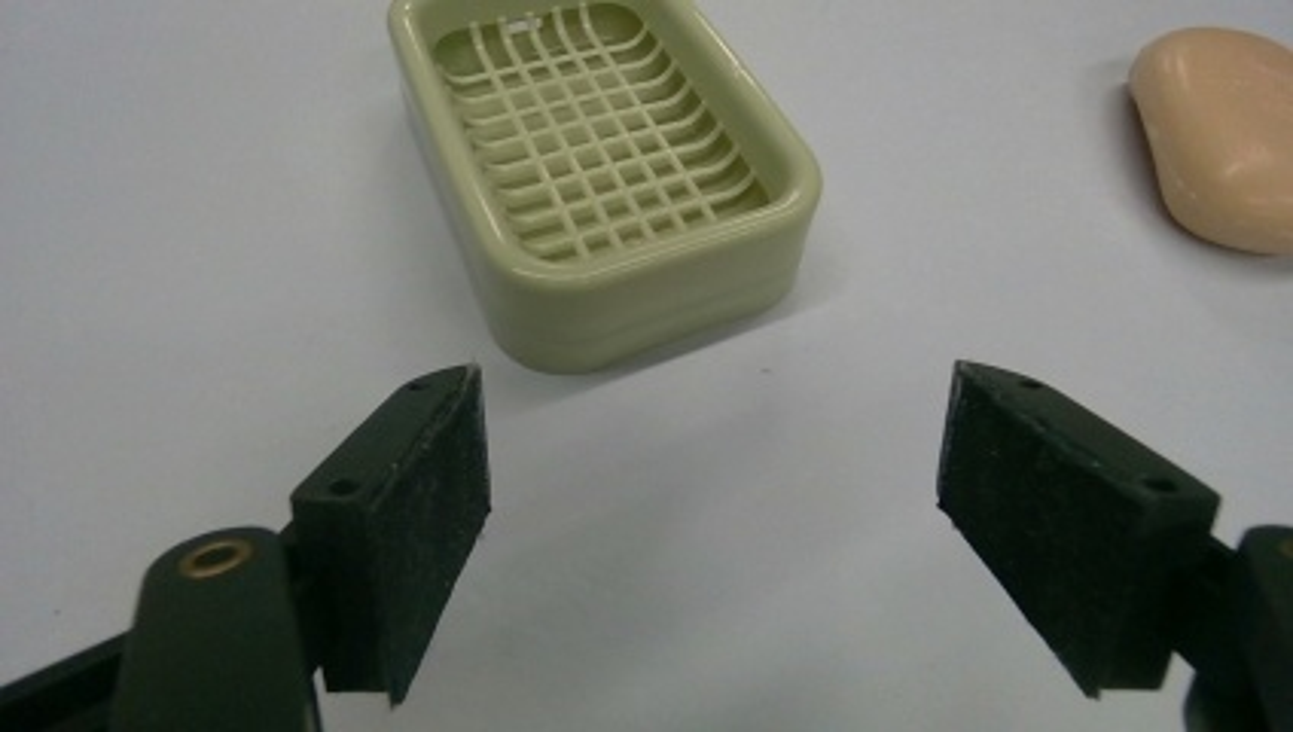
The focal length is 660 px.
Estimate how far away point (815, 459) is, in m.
0.15
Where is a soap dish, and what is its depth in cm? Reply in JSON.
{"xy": [599, 169], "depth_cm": 17.4}
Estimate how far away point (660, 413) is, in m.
0.16
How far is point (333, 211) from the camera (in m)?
0.18
